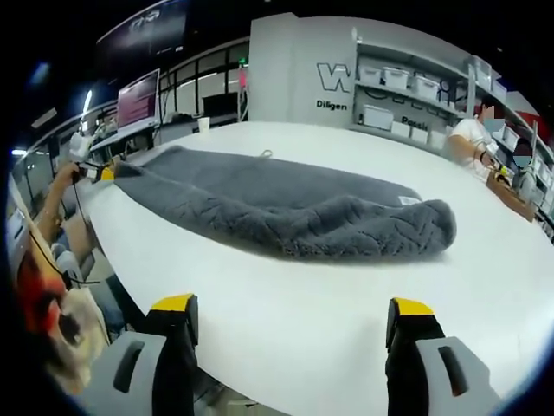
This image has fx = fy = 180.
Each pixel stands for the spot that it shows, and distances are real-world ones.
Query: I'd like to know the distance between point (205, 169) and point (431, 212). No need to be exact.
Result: Roughly 16 inches in a straight line.
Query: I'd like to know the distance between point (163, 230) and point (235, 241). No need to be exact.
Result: Roughly 4 inches in a straight line.
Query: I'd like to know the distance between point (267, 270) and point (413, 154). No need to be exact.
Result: Roughly 33 inches in a straight line.
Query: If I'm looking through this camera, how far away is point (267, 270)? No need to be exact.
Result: Maybe 6 inches.
